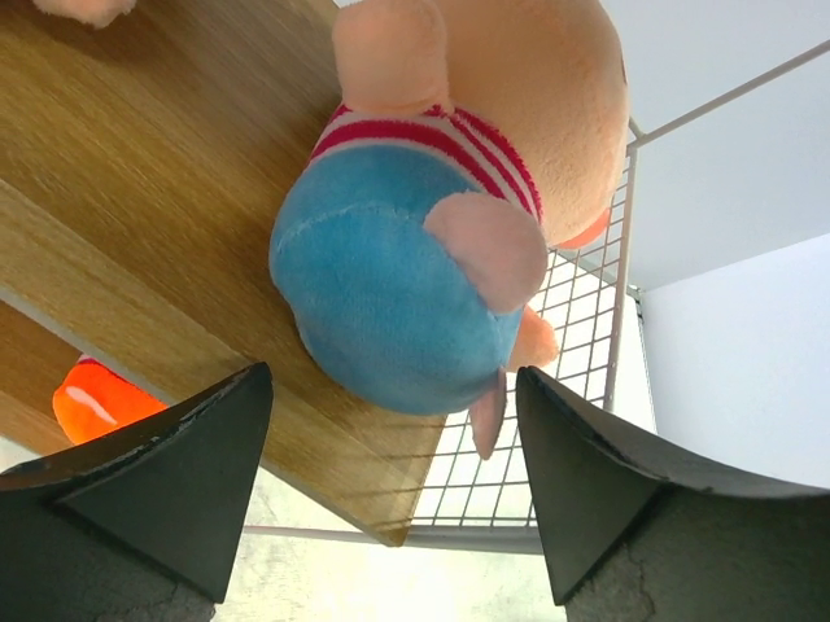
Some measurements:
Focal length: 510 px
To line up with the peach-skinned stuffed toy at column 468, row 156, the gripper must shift right.
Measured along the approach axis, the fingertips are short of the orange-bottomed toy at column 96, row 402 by 5 cm.
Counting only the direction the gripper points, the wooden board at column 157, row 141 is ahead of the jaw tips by 6 cm.
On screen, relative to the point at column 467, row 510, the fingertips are higher.
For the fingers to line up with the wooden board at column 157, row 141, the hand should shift 7 cm left.
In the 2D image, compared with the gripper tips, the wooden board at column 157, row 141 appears higher.
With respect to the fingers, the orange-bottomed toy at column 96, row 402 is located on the left.
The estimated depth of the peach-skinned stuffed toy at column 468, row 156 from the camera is 12 cm.
